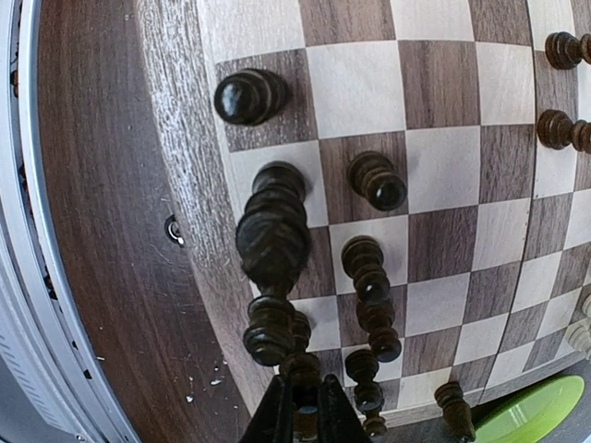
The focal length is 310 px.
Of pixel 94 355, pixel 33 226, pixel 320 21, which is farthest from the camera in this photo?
pixel 94 355

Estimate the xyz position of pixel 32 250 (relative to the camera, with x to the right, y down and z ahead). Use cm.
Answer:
(-16.3, 1.9, 14.2)

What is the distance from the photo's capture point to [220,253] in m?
0.115

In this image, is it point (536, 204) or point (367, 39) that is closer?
point (367, 39)

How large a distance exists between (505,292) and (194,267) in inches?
5.52

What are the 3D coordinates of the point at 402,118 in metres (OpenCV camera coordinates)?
(0.034, -0.033, 0.097)

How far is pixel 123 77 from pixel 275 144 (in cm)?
7.8

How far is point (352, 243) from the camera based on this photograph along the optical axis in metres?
0.110

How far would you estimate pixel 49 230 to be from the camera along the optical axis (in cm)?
13.7

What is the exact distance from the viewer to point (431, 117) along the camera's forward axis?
0.097m

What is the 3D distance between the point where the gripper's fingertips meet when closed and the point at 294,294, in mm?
39

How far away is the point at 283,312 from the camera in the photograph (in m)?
0.084

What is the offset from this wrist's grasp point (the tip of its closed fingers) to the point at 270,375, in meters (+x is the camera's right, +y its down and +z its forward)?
(-0.016, 0.022, 0.048)

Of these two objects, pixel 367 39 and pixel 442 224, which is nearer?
pixel 367 39

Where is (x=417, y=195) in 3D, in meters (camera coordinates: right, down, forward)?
(0.042, -0.009, 0.107)

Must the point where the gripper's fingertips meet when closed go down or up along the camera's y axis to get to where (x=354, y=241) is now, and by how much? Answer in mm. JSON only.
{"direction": "up", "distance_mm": 47}

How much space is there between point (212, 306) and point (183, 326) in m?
0.050

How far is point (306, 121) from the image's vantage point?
0.098 metres

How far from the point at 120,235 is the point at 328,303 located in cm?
10.5

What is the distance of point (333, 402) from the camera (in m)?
0.072

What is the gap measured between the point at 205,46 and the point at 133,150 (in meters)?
0.062

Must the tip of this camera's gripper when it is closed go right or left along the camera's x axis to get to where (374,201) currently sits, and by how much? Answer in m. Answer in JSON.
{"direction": "right", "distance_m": 0.018}

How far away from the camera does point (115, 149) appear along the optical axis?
0.123 m

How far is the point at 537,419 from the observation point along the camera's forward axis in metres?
0.218

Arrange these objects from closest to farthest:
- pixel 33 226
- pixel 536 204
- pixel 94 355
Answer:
pixel 536 204 → pixel 33 226 → pixel 94 355
